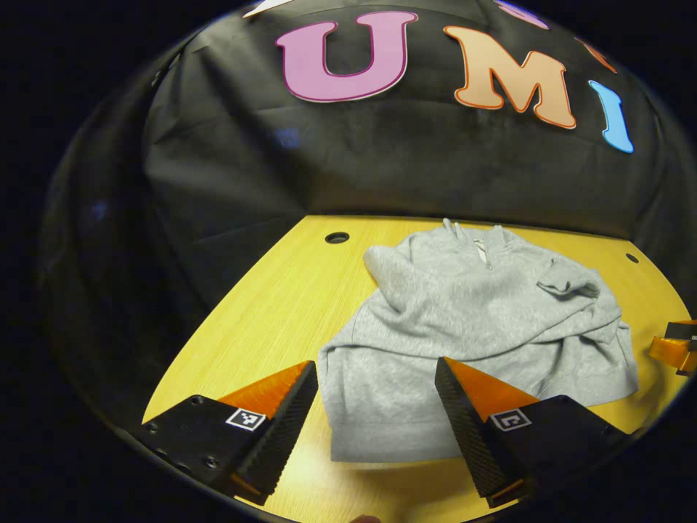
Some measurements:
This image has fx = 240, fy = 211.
closer one? the surface at [317, 351] / the surface at [435, 416]

The surface at [435, 416].

Compared with the surface at [178, 274], is the surface at [287, 415] farther from the camera? Reply YES or NO.

NO.

Next: the surface at [283, 151] or the surface at [336, 275], which is closer to the camera?

The surface at [336, 275].

From the camera, how far is the surface at [480, 270]? (Unit: centimeters)

About 33.4 cm.

